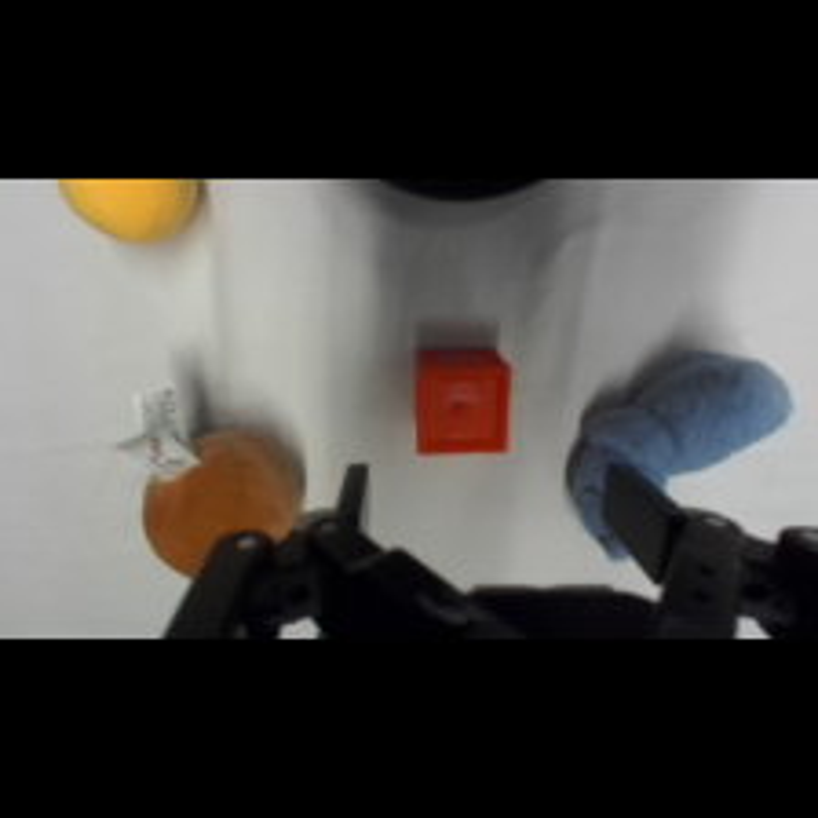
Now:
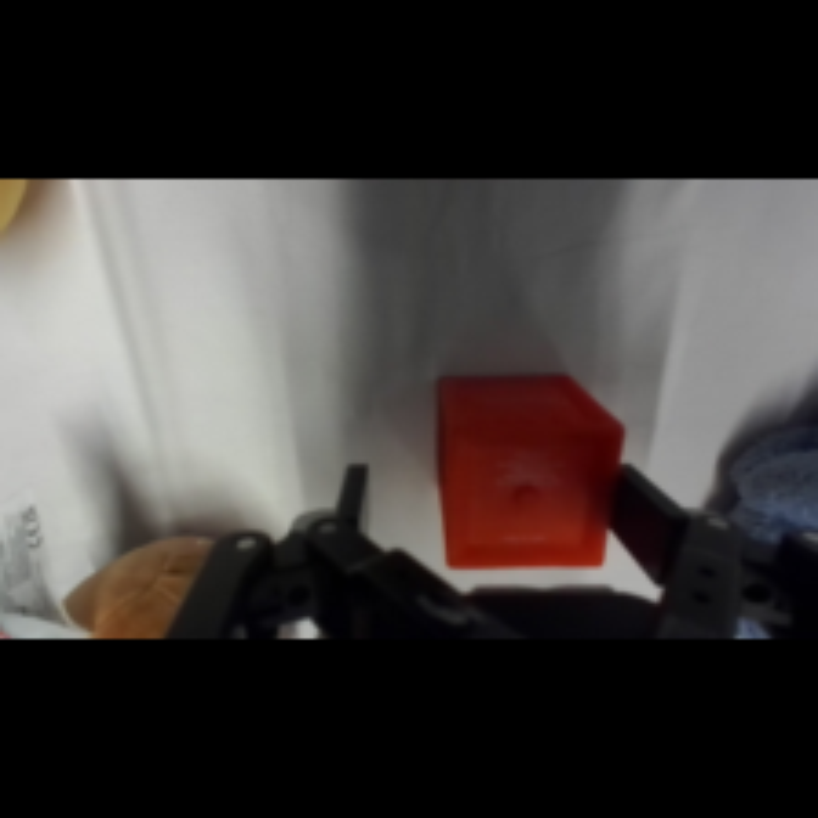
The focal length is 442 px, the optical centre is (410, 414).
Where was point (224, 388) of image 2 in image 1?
[279, 339]
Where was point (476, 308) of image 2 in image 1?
[438, 305]
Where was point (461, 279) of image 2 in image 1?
[431, 287]
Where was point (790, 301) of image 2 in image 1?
[619, 320]
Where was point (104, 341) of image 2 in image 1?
[210, 302]
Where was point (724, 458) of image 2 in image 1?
[584, 415]
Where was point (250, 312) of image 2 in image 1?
[303, 294]
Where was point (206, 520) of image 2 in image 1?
[253, 427]
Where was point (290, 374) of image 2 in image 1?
[322, 334]
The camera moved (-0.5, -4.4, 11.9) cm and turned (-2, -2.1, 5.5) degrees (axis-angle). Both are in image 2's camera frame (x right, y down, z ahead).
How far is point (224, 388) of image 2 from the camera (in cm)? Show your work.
Same point in image 1: (279, 339)
Lens distortion: small
Corrected for the turn = (279, 339) rotated by (2, 2.1, -5.5) degrees = (288, 336)
Parallax in x = 288 - 224 = 64 px
Pixels from centre = 288 - 410 = -122 px
Depth = (focal length × move right - pixels from centre × move ahead) / parallax = (442 × (-0.5) - (-122) × 11.9) / 64 = (-221 - (-1451.8)) / 64 = 1230.8 / 64 = 19.2 cm
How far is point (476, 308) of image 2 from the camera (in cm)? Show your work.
Same point in image 1: (438, 305)
Lens distortion: small
Corrected for the turn = (438, 305) rotated by (2, 2.1, -5.5) degrees = (443, 285)
Parallax in x = 443 - 476 = -33 px
Pixels from centre = 443 - 410 = 33 px
Depth = (focal length × move right - pixels from centre × move ahead) / parallax = (442 × (-0.5) - 33 × 11.9) / (-33) = (-221 - 392.7) / (-33) = -613.7 / (-33) = 18.6 cm
